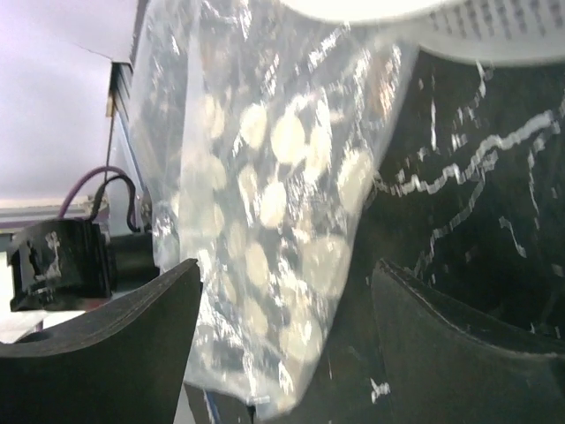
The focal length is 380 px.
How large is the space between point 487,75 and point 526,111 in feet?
0.06

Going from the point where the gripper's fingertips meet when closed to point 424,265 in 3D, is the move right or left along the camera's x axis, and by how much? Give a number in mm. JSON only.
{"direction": "right", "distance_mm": 59}

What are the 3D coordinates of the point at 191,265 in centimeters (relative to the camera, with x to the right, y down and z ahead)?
(-3.3, 1.9, 13.7)

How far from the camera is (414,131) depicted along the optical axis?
0.523 feet

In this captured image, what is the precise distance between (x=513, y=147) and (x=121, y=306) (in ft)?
0.43

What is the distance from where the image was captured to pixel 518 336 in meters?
0.07

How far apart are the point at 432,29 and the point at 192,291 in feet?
0.44

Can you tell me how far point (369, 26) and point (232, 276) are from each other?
195 millimetres

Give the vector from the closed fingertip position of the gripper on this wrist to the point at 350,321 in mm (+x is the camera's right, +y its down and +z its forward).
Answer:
(34, 37, 50)

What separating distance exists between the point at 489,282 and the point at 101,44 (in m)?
0.58

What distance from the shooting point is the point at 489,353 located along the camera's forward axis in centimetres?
6.2

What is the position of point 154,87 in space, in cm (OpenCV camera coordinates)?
(-14.9, -14.5, 44.6)

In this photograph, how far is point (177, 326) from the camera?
11.9 centimetres

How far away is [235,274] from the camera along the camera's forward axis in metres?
0.29

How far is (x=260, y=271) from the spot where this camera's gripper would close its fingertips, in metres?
0.12

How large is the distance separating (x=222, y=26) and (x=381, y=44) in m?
0.17

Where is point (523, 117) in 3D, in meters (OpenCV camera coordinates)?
(0.080, -0.031, 0.124)

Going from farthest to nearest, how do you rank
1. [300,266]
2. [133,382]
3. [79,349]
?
1. [300,266]
2. [133,382]
3. [79,349]

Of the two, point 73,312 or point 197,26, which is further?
point 73,312

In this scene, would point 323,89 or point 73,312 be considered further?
point 73,312

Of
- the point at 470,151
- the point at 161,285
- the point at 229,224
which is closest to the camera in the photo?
the point at 161,285

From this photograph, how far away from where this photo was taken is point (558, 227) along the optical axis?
0.386 ft

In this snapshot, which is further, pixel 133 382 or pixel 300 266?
pixel 300 266

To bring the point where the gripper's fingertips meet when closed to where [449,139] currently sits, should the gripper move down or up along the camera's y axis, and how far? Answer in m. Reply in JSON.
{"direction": "up", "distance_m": 0.049}

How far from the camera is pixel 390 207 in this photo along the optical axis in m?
0.17

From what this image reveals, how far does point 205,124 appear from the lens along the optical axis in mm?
328

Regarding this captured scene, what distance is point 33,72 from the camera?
528mm
